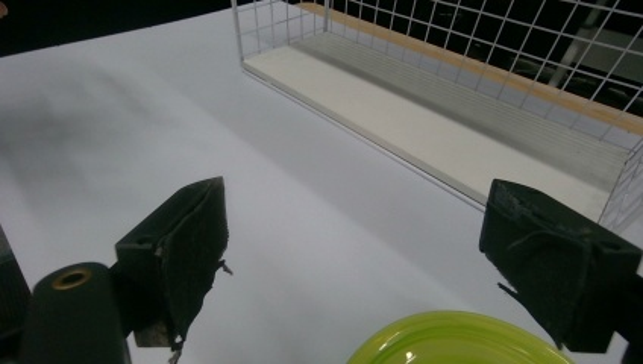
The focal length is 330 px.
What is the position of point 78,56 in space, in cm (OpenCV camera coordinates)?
(-31.7, -16.5, 42.8)

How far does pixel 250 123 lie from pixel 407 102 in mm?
168

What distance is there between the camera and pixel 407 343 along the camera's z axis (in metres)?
0.18

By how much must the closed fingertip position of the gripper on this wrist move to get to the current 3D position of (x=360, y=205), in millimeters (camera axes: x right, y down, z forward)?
(23, 10, 153)

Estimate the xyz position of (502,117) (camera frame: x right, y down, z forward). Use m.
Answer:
(0.190, -0.068, 0.340)

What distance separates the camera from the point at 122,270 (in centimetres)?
6.4

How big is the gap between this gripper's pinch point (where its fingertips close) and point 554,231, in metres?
0.06

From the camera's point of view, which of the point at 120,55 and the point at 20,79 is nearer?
the point at 20,79

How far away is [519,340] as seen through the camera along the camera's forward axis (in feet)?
0.57

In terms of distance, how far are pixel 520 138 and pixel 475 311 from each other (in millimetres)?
191

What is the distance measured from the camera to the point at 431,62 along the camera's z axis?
17.10 inches

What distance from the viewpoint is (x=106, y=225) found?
239mm

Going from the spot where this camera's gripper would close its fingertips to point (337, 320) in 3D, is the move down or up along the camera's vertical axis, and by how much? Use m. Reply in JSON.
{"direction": "down", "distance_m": 0.075}

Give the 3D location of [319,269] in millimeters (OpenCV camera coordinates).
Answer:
(-1, 58, 222)

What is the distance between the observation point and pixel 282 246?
234mm

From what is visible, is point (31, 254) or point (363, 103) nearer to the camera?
point (31, 254)

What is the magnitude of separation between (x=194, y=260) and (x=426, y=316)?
0.510 feet

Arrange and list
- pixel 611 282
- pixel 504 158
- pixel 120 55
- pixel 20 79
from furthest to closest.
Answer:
pixel 120 55 → pixel 20 79 → pixel 504 158 → pixel 611 282

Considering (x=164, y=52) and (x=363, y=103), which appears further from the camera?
(x=164, y=52)

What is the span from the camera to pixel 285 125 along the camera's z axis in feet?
1.12

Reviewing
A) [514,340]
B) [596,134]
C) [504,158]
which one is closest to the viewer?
[514,340]

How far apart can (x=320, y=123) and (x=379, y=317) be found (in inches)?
8.22

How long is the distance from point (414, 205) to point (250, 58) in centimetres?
28.0

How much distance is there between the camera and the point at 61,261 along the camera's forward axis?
0.22 m

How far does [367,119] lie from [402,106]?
0.151 ft

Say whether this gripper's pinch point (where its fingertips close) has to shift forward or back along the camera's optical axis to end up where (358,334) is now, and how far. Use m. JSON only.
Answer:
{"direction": "forward", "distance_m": 0.080}

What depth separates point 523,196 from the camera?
0.08m
